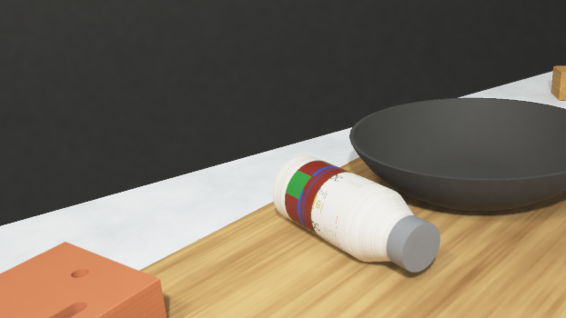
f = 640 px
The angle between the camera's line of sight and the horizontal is 21°.
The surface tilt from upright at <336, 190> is 58°.
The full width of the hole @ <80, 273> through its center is 0.9 cm.
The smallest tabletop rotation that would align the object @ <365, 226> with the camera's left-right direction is 56°.
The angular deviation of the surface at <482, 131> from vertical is 45°.
